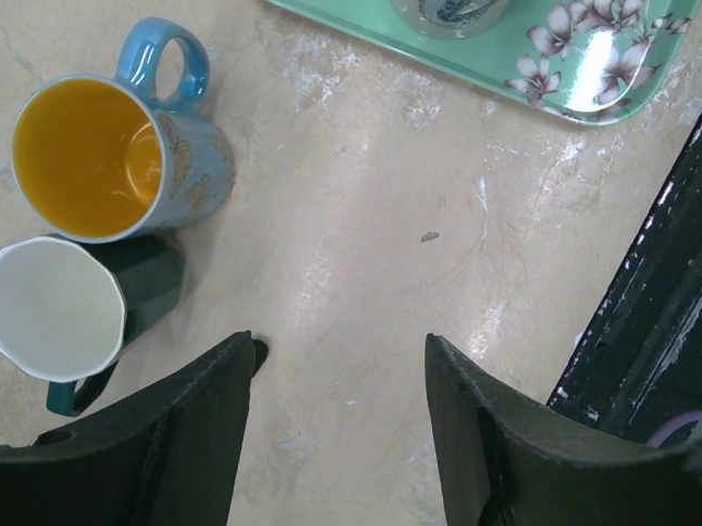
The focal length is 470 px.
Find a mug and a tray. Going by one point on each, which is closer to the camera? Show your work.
Mug: at (77, 296), depth ≈ 26.3 cm
Tray: at (574, 57), depth ≈ 32.5 cm
Compare the depths: 26.3 < 32.5
Closer: mug
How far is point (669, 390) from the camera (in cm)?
35.9
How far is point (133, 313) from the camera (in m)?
0.267
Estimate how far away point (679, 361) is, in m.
0.355
